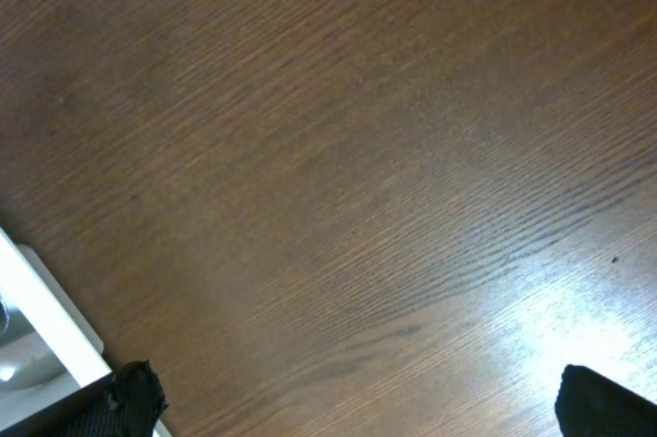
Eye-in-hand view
The lateral move that lines the hand up with the spoon @ <14, 362> is 20.3 cm left.
In the pointing direction, the distance still to close between the jaws and the spoon @ <14, 362> is 12.0 cm.
